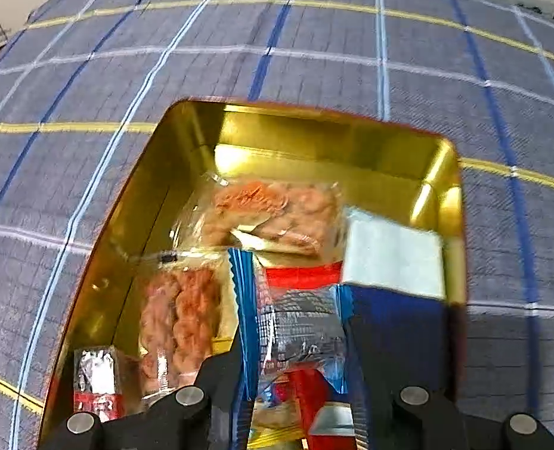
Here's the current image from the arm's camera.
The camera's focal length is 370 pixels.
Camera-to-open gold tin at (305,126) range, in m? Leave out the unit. 0.216
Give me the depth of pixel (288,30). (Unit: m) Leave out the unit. 0.334
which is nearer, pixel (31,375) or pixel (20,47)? pixel (31,375)
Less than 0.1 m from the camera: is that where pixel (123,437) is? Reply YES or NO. YES
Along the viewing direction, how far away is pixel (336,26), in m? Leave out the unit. 0.335
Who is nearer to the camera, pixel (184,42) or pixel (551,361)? pixel (551,361)
